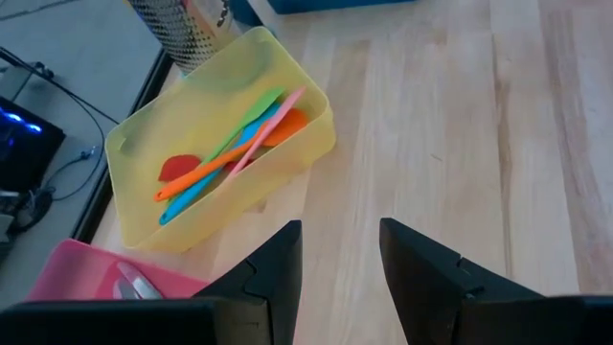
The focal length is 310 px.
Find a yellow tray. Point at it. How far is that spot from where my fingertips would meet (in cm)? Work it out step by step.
Where the fingertips would meet: at (337, 230), depth ≈ 11.0 cm
Yellow tray: at (184, 123), depth ≈ 43.3 cm
Forward = object depth − fingertip depth = 43.3 − 11.0 = 32.3 cm
Right of the fingertips ≈ -18.5 cm
Down from the fingertips ≈ -9.3 cm
Distance = √(forward² + right² + down²) = √(32.3² + (-18.5)² + (-9.3)²) = 38.4 cm
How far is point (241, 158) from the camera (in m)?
0.356
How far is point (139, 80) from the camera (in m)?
2.039
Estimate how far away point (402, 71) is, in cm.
37.0
